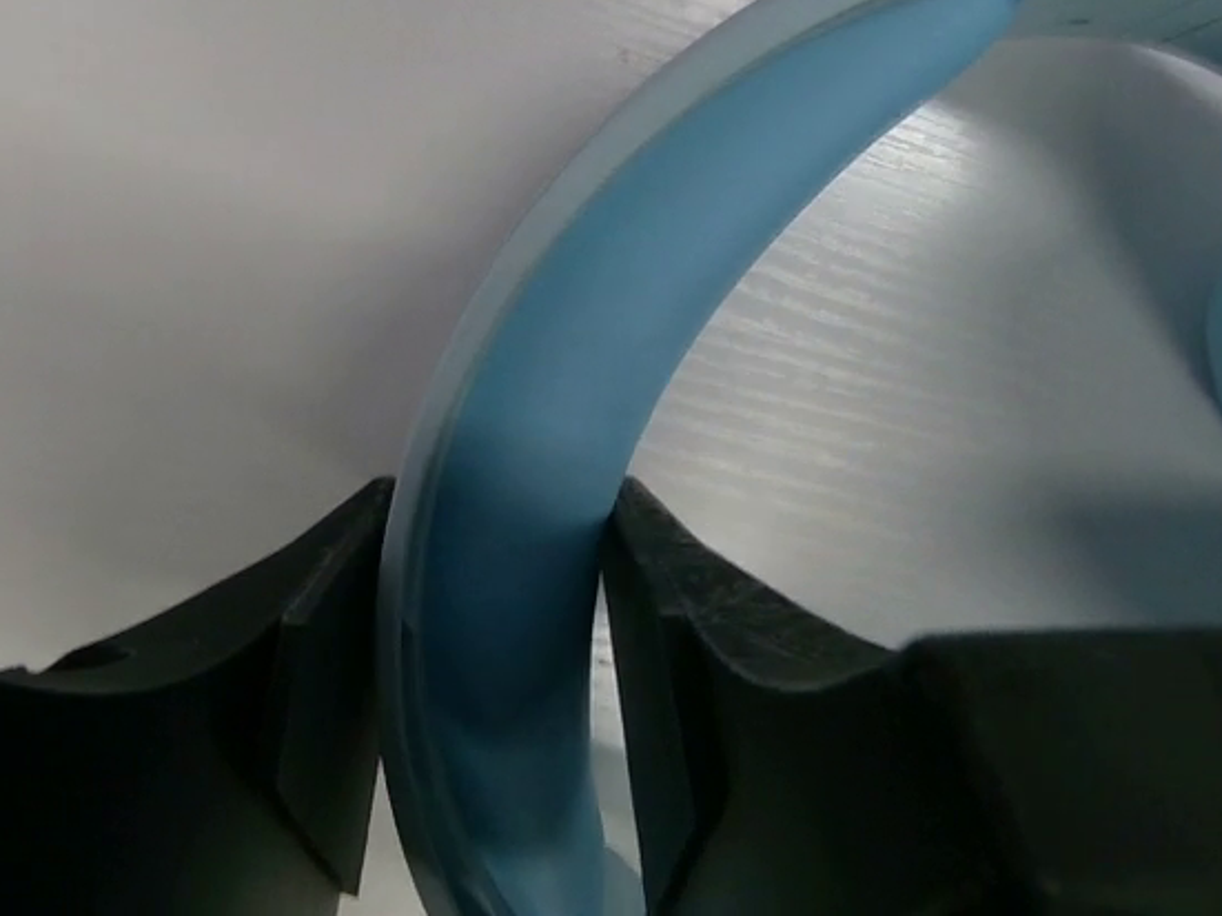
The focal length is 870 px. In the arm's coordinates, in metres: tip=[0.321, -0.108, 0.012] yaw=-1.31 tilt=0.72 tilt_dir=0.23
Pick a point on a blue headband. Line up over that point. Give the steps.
Blue headband: pixel (528, 384)
Going straight down, the gripper lands at: (500, 490)
Error right in the image ~ 0.004 m
Error up in the image ~ 0.024 m
Image right, in the arm's axes = (cos(yaw), sin(yaw)) = (cos(-1.31), sin(-1.31)) = (0.258, -0.966)
Image up, in the arm's axes = (-sin(yaw), cos(yaw)) = (0.966, 0.258)
Move = error right * image right + error up * image up = 0.004 * (0.258, -0.966) + 0.024 * (0.966, 0.258) = (0.024, 0.002) m
Target = tip + move = (0.321, -0.108) + (0.024, 0.002) = (0.345, -0.106) m
Distance to move = sqrt(0.024**2 + 0.002**2) = 0.024 m
Lined up to begin with (within 0.02 m)? 0.024 >= 0.02, so no
